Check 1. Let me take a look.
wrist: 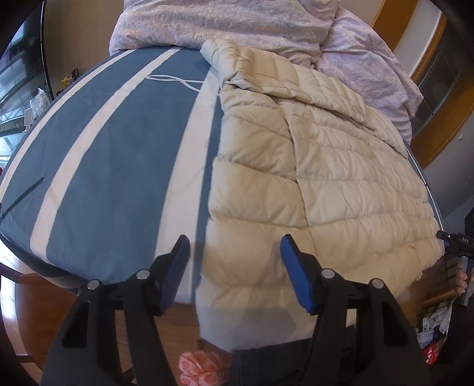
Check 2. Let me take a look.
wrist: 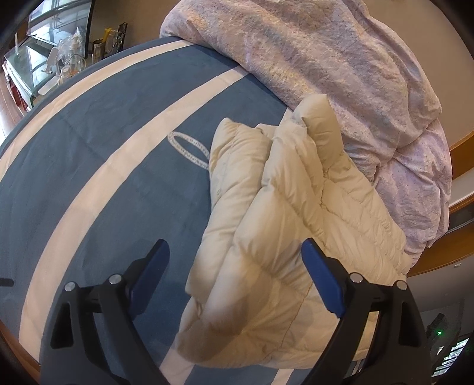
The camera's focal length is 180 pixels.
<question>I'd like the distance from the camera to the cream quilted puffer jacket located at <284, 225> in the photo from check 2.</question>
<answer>Somewhere near 117 millimeters.</answer>
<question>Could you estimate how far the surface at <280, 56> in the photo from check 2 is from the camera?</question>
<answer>Looks like 260 millimeters.</answer>
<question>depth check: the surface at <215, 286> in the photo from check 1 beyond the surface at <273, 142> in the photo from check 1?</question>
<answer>Nope.</answer>
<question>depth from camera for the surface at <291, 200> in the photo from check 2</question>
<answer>About 127 millimeters from the camera.</answer>
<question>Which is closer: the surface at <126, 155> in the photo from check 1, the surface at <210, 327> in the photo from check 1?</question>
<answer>Pretty sure it's the surface at <210, 327> in the photo from check 1.</answer>
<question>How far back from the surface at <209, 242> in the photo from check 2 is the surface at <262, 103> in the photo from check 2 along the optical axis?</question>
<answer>The gap is 158 millimeters.</answer>
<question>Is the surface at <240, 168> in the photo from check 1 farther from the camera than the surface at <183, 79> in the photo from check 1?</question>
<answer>Nope.</answer>
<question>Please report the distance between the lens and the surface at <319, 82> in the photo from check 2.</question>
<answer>About 280 millimeters.</answer>
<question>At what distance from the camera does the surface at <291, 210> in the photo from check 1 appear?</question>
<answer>That's 143 millimeters.</answer>
